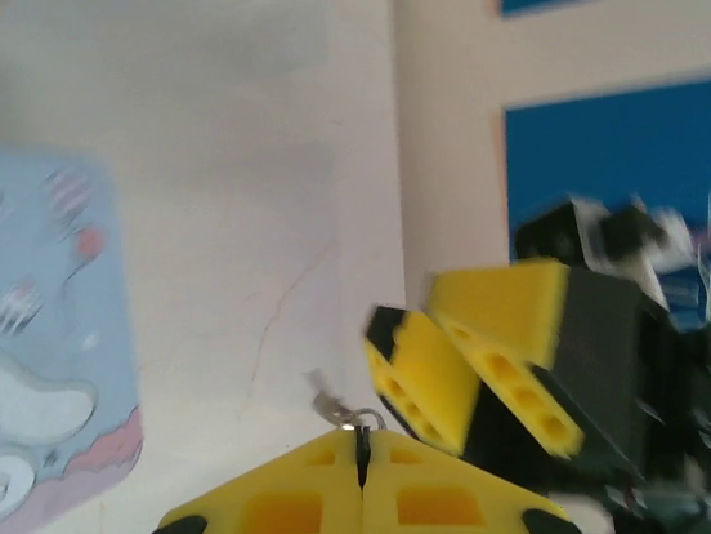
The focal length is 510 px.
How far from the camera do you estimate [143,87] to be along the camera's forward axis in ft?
1.002

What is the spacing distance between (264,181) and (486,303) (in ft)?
0.960

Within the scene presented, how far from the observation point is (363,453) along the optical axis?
0.079 meters

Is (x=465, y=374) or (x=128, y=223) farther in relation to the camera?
(x=128, y=223)

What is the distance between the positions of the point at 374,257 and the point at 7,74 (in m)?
0.397

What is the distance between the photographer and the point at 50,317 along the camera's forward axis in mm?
177

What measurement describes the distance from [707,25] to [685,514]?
56.5 centimetres

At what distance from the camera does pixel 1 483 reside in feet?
0.529

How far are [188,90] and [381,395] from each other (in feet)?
0.807

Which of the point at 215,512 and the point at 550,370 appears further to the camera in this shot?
the point at 550,370

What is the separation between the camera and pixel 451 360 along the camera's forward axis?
0.202 metres

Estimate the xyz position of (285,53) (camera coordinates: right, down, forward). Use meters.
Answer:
(-0.061, -0.185, 0.438)

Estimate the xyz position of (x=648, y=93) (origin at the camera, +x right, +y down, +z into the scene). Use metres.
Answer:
(0.331, -0.196, 0.567)

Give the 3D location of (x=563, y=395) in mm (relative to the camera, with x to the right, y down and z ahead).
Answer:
(56, 35, 137)

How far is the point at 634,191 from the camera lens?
57.8cm

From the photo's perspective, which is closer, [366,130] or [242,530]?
[242,530]

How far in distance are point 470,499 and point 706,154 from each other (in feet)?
2.034

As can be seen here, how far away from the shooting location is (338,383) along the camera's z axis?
1.634 ft

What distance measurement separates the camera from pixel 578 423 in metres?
0.139

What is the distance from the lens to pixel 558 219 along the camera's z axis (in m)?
0.233

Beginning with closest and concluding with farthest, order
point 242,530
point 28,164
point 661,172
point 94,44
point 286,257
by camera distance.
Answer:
point 242,530 → point 28,164 → point 94,44 → point 286,257 → point 661,172

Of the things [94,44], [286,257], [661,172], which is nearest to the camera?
[94,44]
